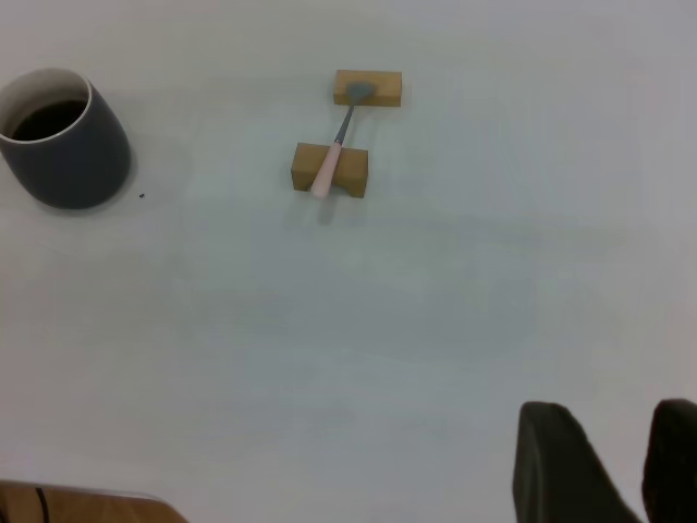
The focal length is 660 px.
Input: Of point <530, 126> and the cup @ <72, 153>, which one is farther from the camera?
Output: point <530, 126>
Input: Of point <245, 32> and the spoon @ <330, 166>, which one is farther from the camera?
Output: point <245, 32>
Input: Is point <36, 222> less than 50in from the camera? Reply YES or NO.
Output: YES
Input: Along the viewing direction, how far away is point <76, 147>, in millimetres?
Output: It's 487mm away.
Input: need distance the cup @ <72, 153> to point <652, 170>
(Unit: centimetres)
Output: roughly 46.0cm
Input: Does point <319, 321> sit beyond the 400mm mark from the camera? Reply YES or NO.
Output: YES
